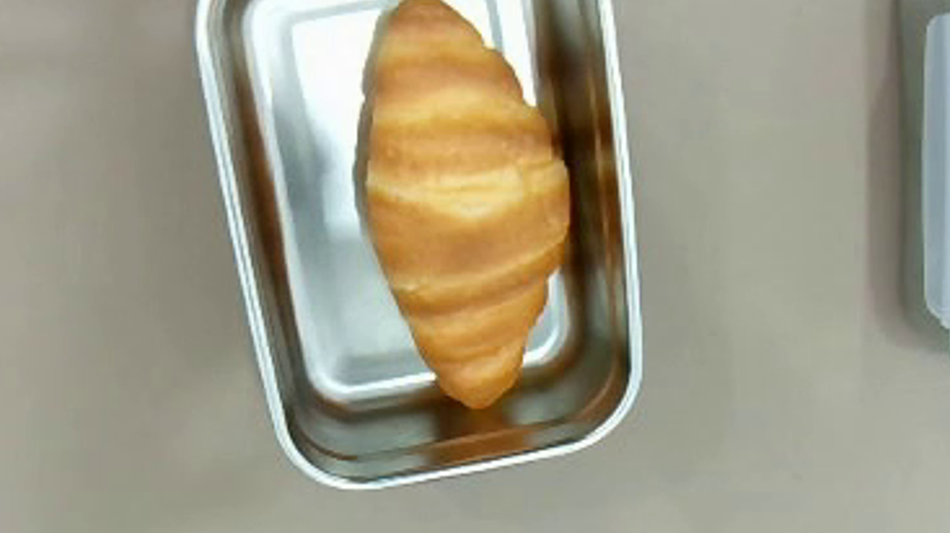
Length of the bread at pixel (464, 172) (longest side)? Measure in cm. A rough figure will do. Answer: Around 14 cm.
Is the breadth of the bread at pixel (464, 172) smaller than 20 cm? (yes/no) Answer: Yes.
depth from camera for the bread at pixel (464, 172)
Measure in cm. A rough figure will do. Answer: Around 29 cm.
